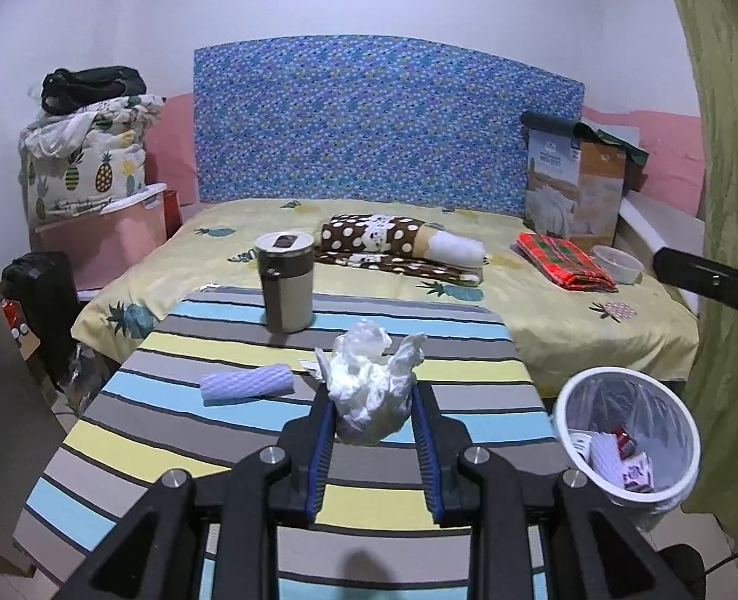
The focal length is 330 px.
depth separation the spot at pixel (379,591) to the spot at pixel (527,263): 85.8 centimetres
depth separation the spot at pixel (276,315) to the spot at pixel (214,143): 91.3 centimetres
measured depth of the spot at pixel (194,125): 128.7 centimetres
